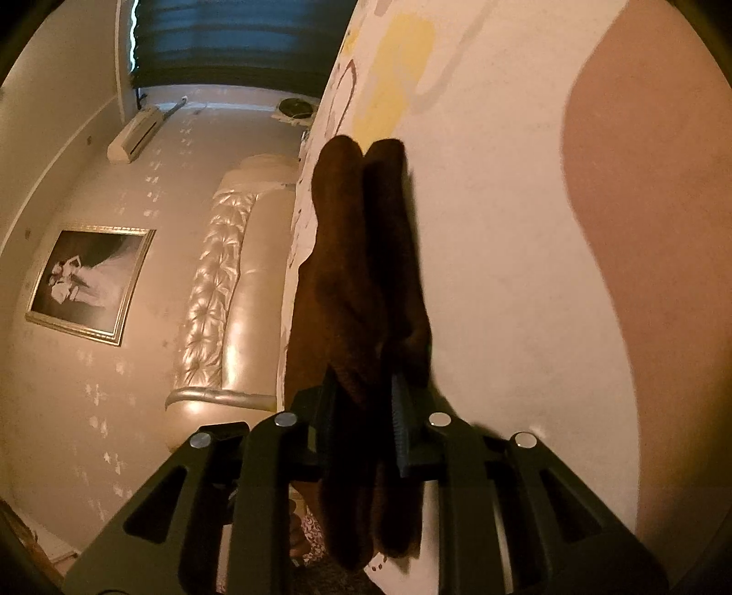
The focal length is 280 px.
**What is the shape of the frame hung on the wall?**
Rectangular

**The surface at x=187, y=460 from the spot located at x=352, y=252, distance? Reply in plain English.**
They're about 10.6 cm apart.

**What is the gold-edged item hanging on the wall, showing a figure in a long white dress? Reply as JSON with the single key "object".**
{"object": "framed picture"}

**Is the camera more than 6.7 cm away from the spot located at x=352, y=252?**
Yes

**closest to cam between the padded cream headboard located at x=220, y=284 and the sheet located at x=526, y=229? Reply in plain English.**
Looks like the sheet.

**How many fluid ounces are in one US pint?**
16 fluid ounces

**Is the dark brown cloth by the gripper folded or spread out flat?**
The dark brown cloth is folded.

